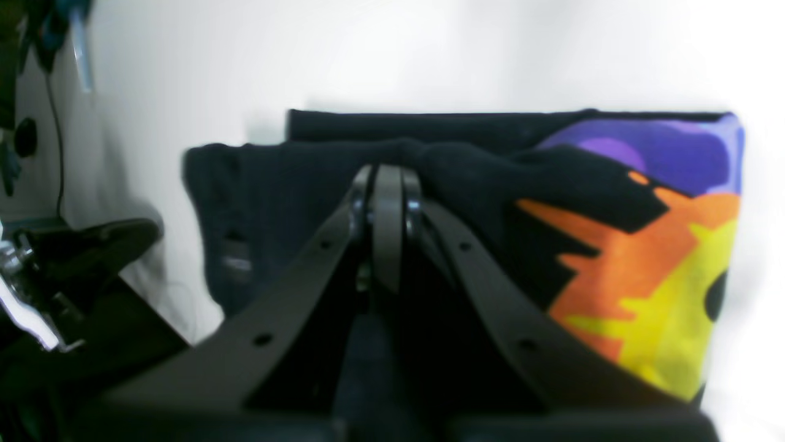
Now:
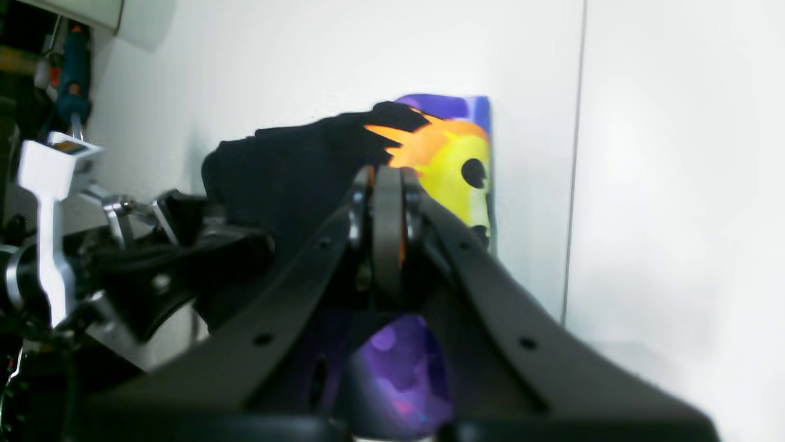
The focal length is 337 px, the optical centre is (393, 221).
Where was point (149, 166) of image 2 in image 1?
[164, 97]
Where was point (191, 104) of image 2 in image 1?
[212, 16]
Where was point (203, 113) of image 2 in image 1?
[230, 35]
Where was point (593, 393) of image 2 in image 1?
on the gripper
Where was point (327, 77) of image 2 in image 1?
[444, 17]
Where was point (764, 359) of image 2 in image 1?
out of view
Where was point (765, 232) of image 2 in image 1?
out of view
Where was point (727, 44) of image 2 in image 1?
out of view
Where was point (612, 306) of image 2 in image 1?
out of view
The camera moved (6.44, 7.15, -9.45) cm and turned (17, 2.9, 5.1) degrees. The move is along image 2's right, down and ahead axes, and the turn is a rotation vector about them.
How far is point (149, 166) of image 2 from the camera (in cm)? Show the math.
Same point in image 1: (164, 97)
Lens distortion: small
Corrected for the turn = (164, 97) rotated by (-17, -2.9, -5.1) degrees = (146, 220)
Parallax in y = 220 - 166 = 54 px
Pixels from centre = 220 - 221 = -1 px
Depth = (focal length · move down - pixels from centre · move ahead) / parallax = (337 · 7.15 - (-1) · (-9.45)) / 54 = (2409.55 - 9.45) / 54 = 2400.1 / 54 = 44.4 cm
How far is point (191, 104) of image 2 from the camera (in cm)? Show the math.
Same point in image 1: (212, 16)
Lens distortion: small
Corrected for the turn = (212, 16) rotated by (-17, -2.9, -5.1) degrees = (200, 147)
Parallax in y = 147 - 104 = 43 px
Pixels from centre = 147 - 221 = -74 px
Depth = (focal length · move down - pixels from centre · move ahead) / parallax = (337 · 7.15 - (-74) · (-9.45)) / 43 = (2409.55 - 699.3) / 43 = 1710.25 / 43 = 39.8 cm
